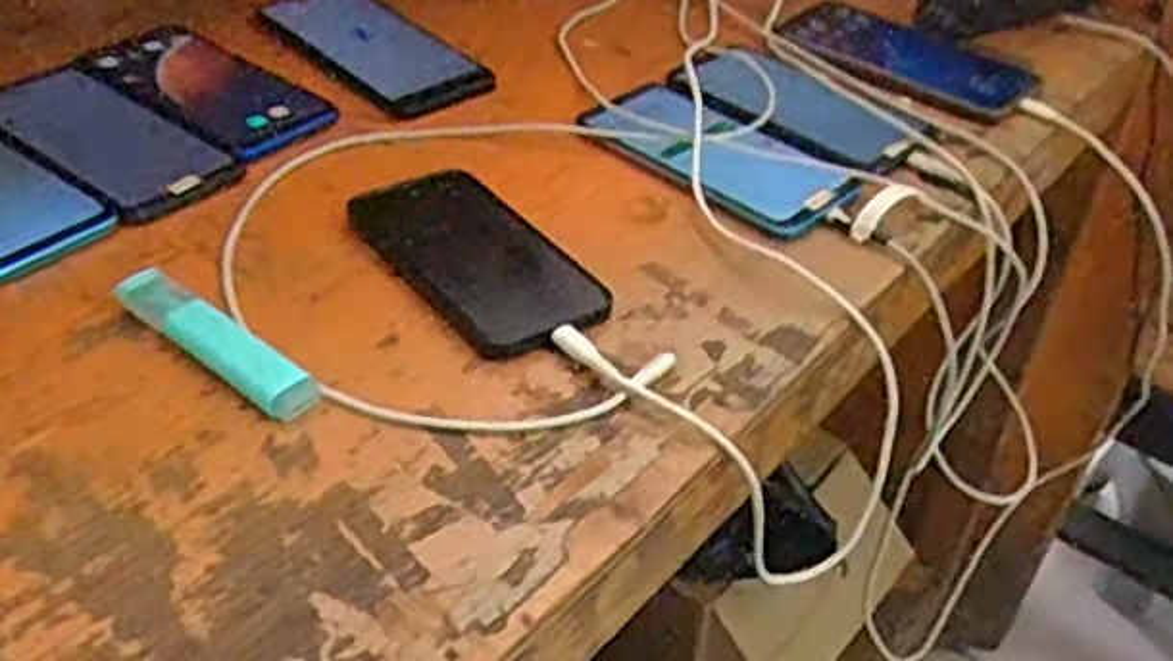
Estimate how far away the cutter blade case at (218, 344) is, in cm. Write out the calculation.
Opposite edges: (129, 276), (307, 408)
Physical span parallel to the image plane ~ 9.7 cm
Span in the image = sqrt((307 - 129)**2 + (408 - 276)**2) = 222 px
Focal length ~ 1130 px
Depth = focal length * physical span / span in the image = 1130 * 9.7 / 222 = 49.4 cm
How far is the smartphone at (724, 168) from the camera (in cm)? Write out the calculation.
Opposite edges: (596, 107), (819, 223)
Physical span parallel to the image plane ~ 14.5 cm
Span in the image = sqrt((819 - 596)**2 + (223 - 107)**2) = 251 px
Depth = focal length * physical span / span in the image = 1130 * 14.5 / 251 = 65.3 cm
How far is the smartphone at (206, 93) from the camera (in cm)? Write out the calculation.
Opposite edges: (75, 62), (337, 118)
Physical span parallel to the image plane ~ 15.9 cm
Span in the image = sqrt((337 - 75)**2 + (118 - 62)**2) = 268 px
Depth = focal length * physical span / span in the image = 1130 * 15.9 / 268 = 67.0 cm
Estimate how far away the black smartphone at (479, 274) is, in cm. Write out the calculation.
Opposite edges: (370, 190), (547, 346)
Physical span parallel to the image plane ~ 11.7 cm
Span in the image = sqrt((547 - 370)**2 + (346 - 190)**2) = 236 px
Depth = focal length * physical span / span in the image = 1130 * 11.7 / 236 = 56.0 cm
